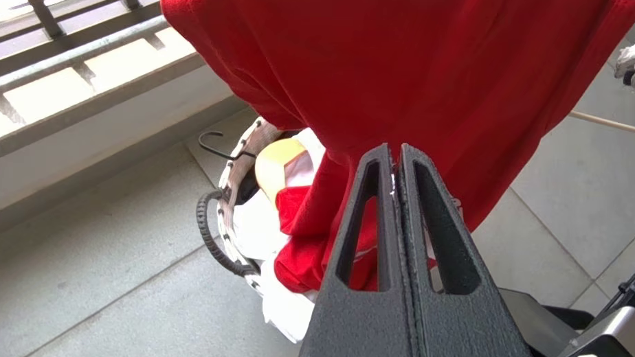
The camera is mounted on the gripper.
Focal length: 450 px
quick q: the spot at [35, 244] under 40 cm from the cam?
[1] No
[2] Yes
1
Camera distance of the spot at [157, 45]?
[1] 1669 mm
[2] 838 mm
2
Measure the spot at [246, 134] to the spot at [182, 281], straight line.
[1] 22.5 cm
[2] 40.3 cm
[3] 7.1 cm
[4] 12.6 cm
2
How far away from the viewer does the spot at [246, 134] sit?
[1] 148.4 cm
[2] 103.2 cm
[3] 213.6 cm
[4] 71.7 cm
4
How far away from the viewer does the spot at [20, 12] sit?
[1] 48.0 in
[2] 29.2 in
2
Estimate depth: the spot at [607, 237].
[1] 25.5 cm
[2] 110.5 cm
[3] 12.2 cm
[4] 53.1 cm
2
